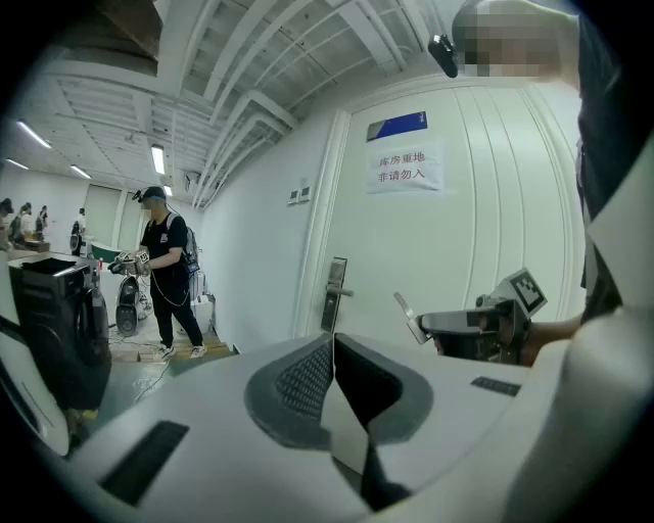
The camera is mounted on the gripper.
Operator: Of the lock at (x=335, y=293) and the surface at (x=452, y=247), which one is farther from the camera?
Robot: The lock at (x=335, y=293).
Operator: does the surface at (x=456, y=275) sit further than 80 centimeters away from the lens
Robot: No.
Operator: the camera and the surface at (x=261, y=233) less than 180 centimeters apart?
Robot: Yes.
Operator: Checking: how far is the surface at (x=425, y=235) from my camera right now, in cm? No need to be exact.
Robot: 46 centimeters.
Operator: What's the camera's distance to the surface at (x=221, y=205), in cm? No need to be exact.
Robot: 258 centimeters.
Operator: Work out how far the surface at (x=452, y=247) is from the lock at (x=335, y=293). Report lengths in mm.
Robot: 462 millimeters.
